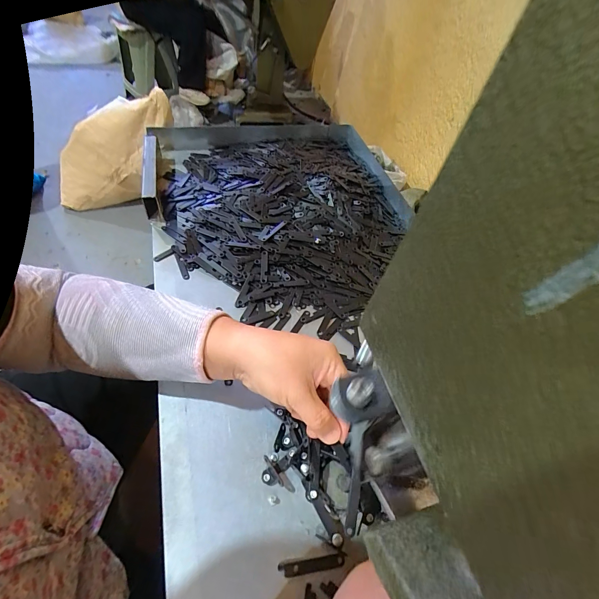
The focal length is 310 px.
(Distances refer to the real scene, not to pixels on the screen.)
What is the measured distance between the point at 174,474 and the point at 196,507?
3.3 cm

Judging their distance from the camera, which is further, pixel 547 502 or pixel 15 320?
pixel 15 320

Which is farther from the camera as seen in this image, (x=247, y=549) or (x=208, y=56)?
(x=208, y=56)

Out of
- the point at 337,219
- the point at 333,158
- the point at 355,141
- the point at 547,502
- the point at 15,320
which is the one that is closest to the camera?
the point at 547,502

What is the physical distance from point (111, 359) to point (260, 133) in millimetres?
537

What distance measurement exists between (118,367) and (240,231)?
0.807ft

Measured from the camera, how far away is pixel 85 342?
27.8cm

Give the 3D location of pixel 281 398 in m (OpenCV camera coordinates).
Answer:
(-0.014, 0.078, 0.249)

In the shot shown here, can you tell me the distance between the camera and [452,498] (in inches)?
3.15

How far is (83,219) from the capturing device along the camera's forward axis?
1.564 meters

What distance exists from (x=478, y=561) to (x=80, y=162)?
73.55 inches

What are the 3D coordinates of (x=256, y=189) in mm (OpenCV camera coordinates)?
(-70, -179, 508)

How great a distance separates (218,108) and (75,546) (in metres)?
2.584

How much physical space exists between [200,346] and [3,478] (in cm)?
15.2

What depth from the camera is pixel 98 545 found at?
325 millimetres

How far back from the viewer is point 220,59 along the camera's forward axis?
2018 mm

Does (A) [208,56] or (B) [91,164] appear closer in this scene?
(B) [91,164]

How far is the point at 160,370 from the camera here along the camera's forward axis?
0.282 metres

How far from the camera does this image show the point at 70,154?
1426 mm

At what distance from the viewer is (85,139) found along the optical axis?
1455 mm

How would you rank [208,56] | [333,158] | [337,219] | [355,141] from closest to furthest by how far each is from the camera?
1. [337,219]
2. [333,158]
3. [355,141]
4. [208,56]

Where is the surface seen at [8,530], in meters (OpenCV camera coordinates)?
(-0.188, 0.149, 0.204)

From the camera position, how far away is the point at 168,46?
1996 mm
